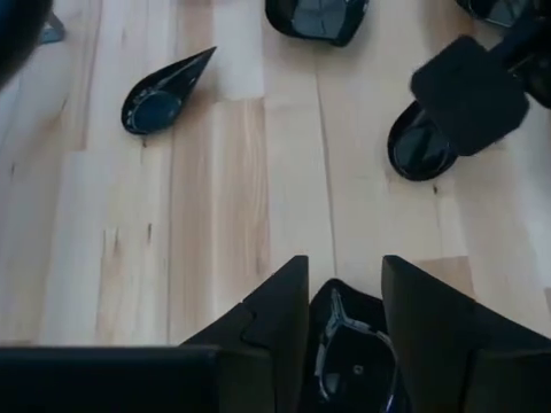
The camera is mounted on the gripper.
1. How far into the scene is the spot at (132, 62), counting from the camera? Say it as you would aloud.
thirty-five centimetres
2. How far into the scene is the spot at (517, 267), counting from the camera? Say it as you would aloud.
twenty-three centimetres
3. How far into the scene is the spot at (466, 146), counting from the camera? Say it as you would aloud.
seventeen centimetres
4. How far into the scene is the spot at (316, 227), counting from the camera? Say it as you would aloud.
twenty-seven centimetres
5. How far into the scene is the spot at (394, 49), counting from the camera? Say it as you would aloud.
thirty centimetres
